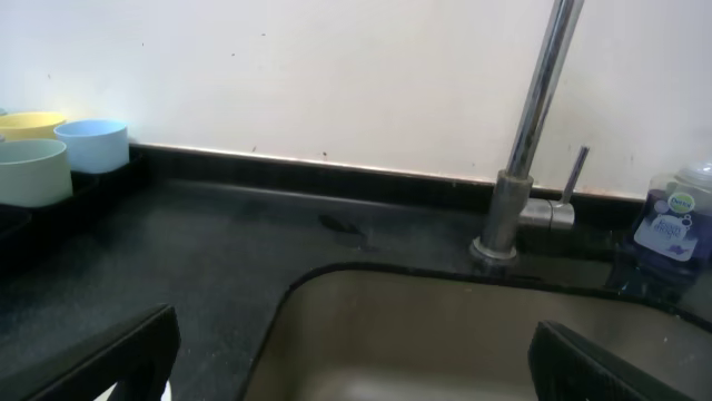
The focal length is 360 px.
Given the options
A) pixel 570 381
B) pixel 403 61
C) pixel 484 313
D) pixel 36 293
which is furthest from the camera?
pixel 403 61

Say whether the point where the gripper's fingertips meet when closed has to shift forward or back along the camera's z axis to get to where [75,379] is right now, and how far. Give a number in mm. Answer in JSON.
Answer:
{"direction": "back", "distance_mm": 36}

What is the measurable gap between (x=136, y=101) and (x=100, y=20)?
0.104 m

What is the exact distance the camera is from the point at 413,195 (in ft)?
1.673

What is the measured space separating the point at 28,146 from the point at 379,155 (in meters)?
0.404

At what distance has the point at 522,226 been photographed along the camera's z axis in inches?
17.60

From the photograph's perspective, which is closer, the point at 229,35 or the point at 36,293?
the point at 36,293

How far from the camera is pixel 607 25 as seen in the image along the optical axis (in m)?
0.427

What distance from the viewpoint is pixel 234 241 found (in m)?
0.400

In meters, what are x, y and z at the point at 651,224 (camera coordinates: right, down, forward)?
(0.365, 0.024, 0.445)

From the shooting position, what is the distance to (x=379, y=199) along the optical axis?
515 mm

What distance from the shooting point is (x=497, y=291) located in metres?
0.397

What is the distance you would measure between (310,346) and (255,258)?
117mm

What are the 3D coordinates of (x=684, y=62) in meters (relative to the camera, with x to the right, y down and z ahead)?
(0.400, -0.173, 0.439)

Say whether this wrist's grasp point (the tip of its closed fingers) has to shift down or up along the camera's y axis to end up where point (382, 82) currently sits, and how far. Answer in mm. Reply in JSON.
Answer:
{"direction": "up", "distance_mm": 187}

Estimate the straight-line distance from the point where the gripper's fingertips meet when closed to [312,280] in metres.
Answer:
0.278

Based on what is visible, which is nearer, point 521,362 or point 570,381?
point 570,381

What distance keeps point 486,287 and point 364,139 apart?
0.812 feet

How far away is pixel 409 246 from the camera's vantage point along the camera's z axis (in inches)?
16.98

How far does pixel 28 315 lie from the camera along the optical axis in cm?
28.9

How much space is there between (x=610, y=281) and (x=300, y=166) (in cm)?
40.4

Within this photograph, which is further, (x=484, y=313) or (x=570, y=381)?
(x=484, y=313)

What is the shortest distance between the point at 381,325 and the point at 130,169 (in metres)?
0.377

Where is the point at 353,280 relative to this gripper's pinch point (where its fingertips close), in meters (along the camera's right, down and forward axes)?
(-0.004, 0.052, 0.297)

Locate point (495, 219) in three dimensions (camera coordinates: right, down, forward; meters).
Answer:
(0.158, 0.017, 0.412)

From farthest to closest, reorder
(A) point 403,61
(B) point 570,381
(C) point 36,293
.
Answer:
(A) point 403,61 → (C) point 36,293 → (B) point 570,381

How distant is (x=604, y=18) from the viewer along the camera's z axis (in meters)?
0.424
